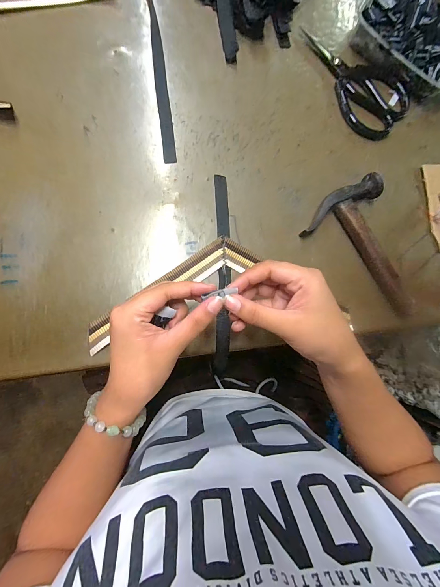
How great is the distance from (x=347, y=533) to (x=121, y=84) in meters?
0.50

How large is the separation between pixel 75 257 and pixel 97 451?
0.20 metres

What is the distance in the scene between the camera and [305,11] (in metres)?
0.39

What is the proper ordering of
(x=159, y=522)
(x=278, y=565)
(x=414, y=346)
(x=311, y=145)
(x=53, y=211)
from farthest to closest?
(x=414, y=346)
(x=311, y=145)
(x=53, y=211)
(x=159, y=522)
(x=278, y=565)

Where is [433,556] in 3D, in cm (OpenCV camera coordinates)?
(13.6, 16.8, 17.1)

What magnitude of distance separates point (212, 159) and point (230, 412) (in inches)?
13.04

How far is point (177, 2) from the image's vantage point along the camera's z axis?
14.17 inches

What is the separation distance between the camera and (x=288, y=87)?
1.211ft

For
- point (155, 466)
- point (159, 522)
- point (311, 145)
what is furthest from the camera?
point (311, 145)

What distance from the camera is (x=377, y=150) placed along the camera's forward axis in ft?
1.25

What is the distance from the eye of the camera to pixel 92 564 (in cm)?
17.4

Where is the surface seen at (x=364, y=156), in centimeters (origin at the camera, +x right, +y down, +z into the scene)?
(20.4, -19.3, 37.6)

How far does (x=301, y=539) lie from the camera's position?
183 millimetres

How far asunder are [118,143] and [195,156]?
0.311ft

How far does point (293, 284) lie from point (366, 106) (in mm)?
339

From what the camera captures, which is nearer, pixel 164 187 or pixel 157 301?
pixel 157 301

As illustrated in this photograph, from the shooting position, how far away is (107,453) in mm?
247

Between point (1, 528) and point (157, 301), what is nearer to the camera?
point (157, 301)

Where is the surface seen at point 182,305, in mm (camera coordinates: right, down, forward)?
(-34, 11, 246)

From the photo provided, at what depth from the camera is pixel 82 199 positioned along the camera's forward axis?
315mm

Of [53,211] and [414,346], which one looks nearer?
[53,211]

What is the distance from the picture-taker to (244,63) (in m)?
0.36

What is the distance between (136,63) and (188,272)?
275mm
